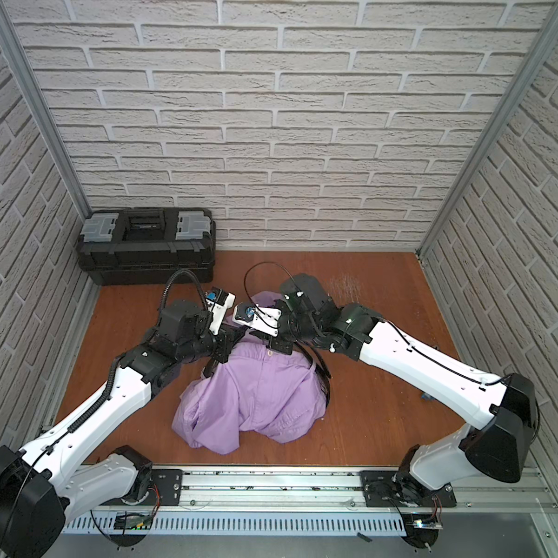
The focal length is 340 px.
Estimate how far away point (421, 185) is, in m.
1.069
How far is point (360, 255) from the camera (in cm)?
122.7
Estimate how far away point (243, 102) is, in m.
0.877
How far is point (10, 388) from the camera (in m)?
0.793
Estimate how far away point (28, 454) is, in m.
0.418
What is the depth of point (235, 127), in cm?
92.7
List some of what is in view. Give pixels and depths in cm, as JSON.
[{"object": "black plastic toolbox", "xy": [116, 246], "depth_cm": 99.5}]
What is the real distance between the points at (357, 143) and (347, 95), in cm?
14.5
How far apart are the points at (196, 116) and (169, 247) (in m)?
0.366
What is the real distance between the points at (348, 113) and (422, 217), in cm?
48.7
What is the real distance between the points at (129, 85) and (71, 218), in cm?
44.9
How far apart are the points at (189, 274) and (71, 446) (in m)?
0.325
